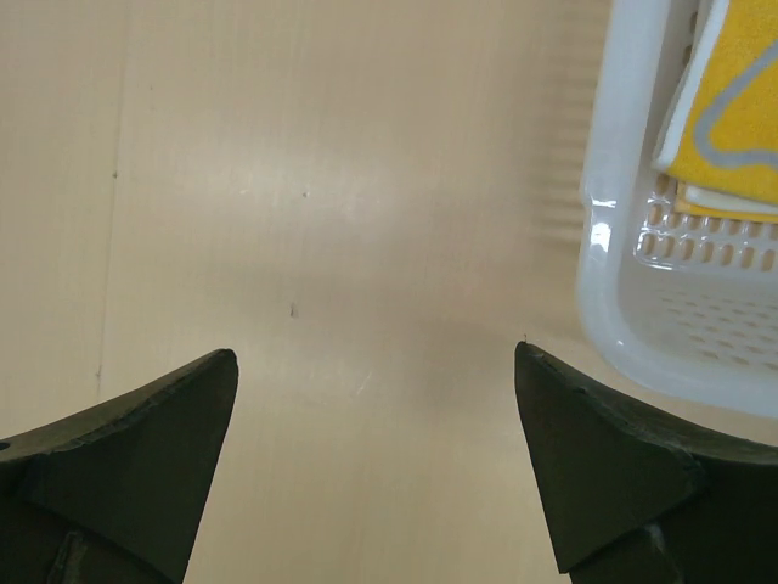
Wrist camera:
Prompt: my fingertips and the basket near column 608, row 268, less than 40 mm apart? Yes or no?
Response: No

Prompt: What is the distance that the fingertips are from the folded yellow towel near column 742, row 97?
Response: Around 177 mm to the folded yellow towel near column 742, row 97.

